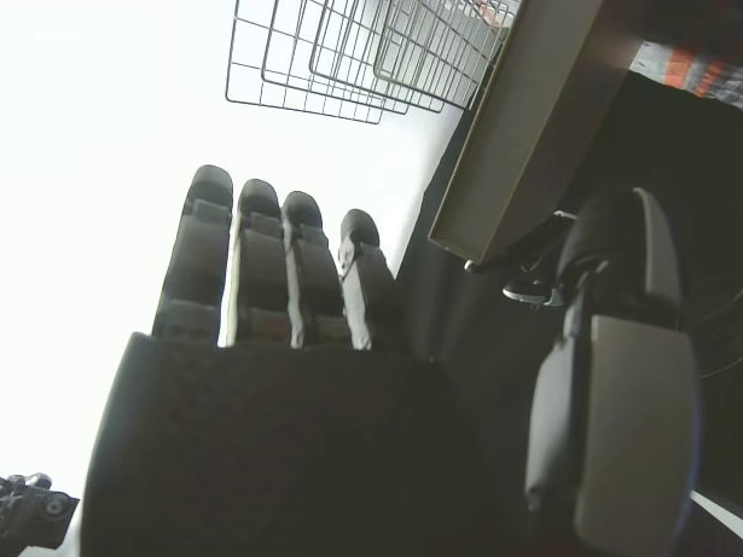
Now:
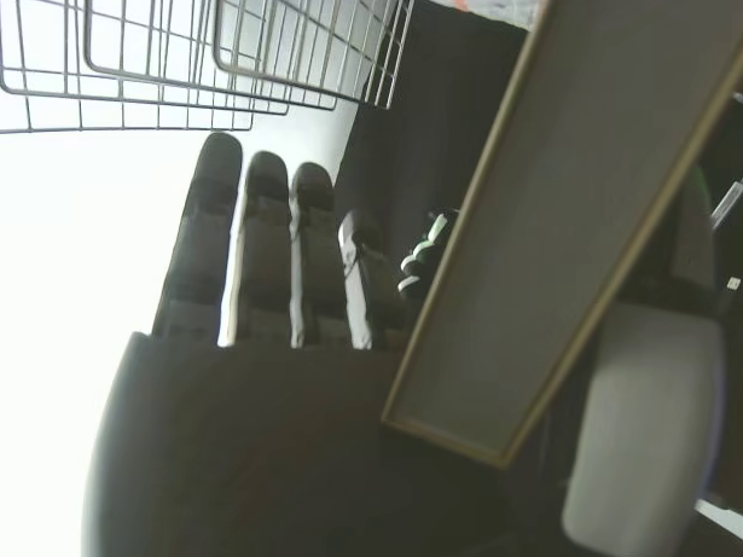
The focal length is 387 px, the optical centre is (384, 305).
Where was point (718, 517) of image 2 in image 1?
[729, 520]
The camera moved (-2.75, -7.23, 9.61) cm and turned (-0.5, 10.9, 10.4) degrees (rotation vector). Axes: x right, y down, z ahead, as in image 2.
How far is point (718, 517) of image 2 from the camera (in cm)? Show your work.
Match in image 1: (729, 520)
Lens distortion: too large to triangulate
Depth by eye ≈ 46.9 cm
